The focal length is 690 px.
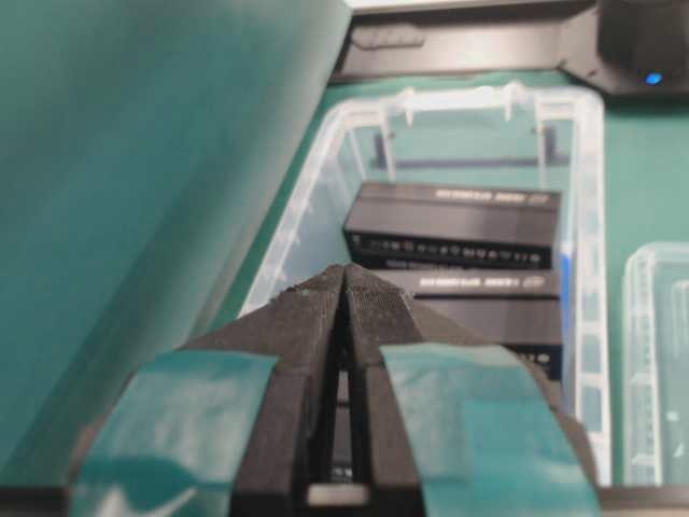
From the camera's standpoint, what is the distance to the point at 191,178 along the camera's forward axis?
22.98 inches

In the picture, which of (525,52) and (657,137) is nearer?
(657,137)

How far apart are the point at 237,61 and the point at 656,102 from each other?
413 millimetres

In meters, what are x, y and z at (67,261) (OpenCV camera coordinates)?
(-0.180, 0.005, 0.464)

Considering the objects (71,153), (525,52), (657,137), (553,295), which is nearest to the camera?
(553,295)

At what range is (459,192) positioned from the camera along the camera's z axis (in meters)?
0.468

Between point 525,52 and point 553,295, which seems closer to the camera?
point 553,295

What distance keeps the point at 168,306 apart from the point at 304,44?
13.38 inches

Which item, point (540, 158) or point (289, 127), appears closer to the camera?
point (540, 158)

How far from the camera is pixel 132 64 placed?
49.7 centimetres

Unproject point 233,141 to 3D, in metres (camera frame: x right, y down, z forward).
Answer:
(-0.092, -0.104, 0.638)

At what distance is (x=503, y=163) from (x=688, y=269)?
17.1cm

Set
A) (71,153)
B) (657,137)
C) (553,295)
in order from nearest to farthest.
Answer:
(553,295)
(71,153)
(657,137)

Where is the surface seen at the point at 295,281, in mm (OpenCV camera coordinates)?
(-22, 17, 412)

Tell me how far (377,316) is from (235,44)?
556mm

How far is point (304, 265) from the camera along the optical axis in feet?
1.384

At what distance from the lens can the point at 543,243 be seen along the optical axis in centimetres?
42.0

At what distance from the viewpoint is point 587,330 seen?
1.037 feet

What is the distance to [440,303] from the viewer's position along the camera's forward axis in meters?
0.404

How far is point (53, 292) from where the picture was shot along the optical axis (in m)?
0.456

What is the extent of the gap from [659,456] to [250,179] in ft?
1.398

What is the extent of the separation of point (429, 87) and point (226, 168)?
0.886ft

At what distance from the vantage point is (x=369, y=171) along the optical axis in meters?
0.514
